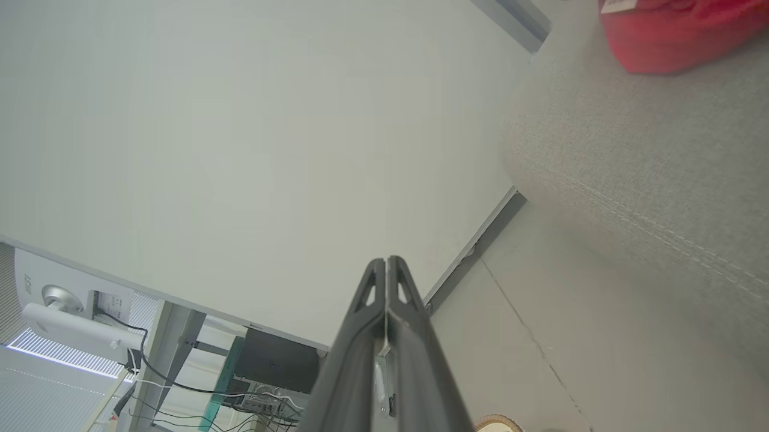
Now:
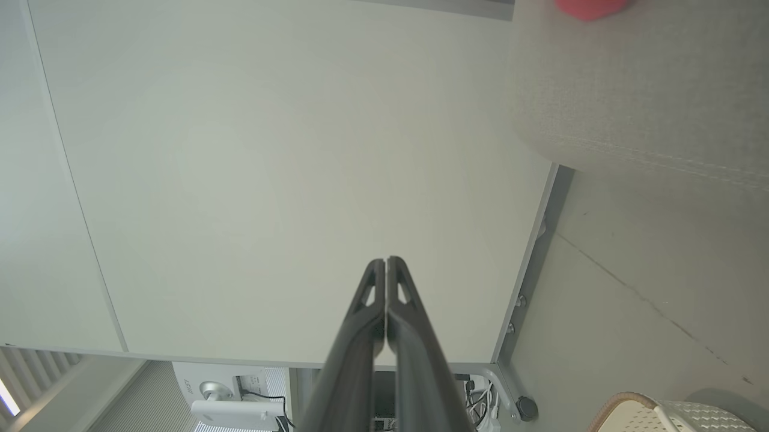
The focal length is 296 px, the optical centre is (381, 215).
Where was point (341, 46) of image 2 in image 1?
out of view
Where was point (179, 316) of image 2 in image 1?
[56, 200]
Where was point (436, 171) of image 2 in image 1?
[405, 159]
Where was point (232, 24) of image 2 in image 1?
out of view
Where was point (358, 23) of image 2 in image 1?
out of view
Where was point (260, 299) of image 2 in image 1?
[165, 216]
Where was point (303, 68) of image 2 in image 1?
out of view
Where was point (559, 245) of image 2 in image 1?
[480, 270]
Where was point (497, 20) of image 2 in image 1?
[518, 45]
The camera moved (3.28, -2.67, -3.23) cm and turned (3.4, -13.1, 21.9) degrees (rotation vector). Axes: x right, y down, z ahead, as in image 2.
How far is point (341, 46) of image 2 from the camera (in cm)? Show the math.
Match in image 1: out of view, so can't triangulate
Estimated depth ≈ 61.1 cm
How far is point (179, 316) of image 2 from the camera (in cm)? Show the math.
Match in image 1: (56, 200)
Lens distortion: too large to triangulate
Estimated depth ≈ 80.2 cm
